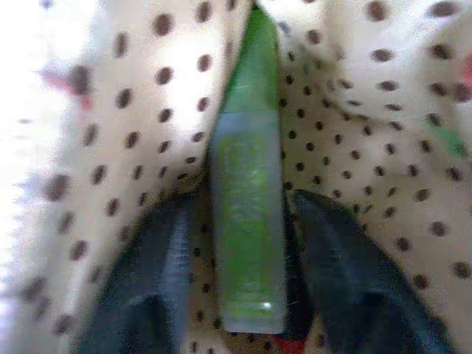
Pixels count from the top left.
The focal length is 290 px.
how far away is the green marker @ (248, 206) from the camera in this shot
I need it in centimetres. Approx. 9.2cm
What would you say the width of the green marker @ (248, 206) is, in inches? Approx. 0.9in
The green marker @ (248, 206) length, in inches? Approx. 3.5in
